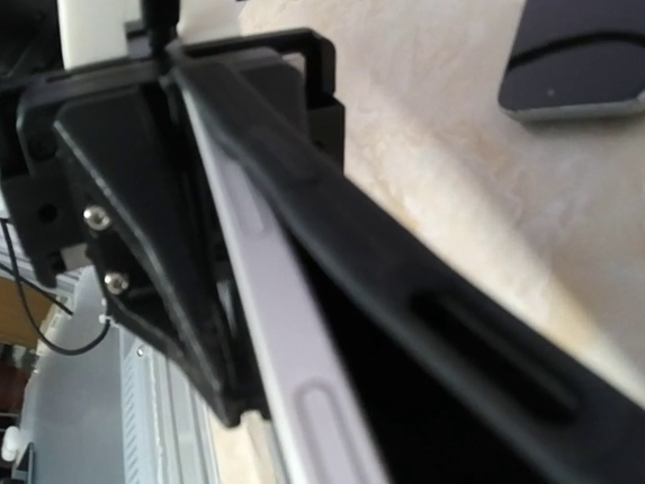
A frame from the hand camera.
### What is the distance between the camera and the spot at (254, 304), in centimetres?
Around 6.5 cm.

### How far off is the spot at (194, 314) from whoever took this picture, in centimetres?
Depth: 9.9 cm.

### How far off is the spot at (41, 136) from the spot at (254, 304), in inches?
Around 3.6 in, point to point.

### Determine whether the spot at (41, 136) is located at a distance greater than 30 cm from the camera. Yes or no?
no

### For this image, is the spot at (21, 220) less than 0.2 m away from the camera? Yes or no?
yes

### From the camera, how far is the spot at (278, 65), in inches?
Somewhere near 5.4 in.

